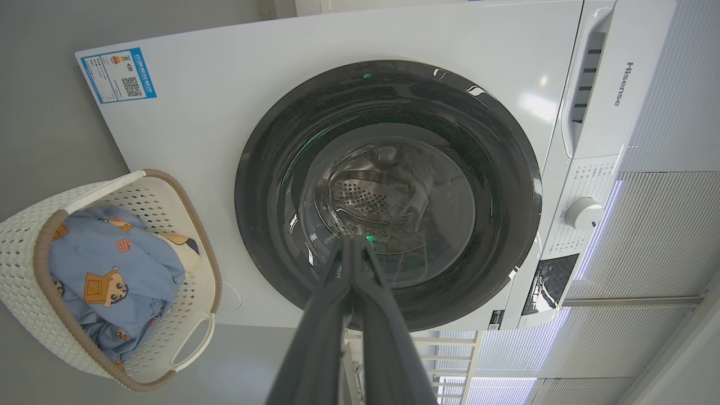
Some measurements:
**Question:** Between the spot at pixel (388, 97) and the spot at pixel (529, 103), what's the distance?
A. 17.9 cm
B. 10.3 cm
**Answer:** A.

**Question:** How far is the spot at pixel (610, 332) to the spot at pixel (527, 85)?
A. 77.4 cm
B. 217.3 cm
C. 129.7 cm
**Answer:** B.

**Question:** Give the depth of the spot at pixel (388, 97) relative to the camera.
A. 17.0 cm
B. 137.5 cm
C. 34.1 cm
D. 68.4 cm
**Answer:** C.

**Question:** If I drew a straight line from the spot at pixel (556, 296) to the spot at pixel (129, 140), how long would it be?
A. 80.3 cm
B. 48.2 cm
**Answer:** A.

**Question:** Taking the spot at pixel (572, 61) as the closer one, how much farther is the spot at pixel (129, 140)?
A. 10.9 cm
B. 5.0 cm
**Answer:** A.

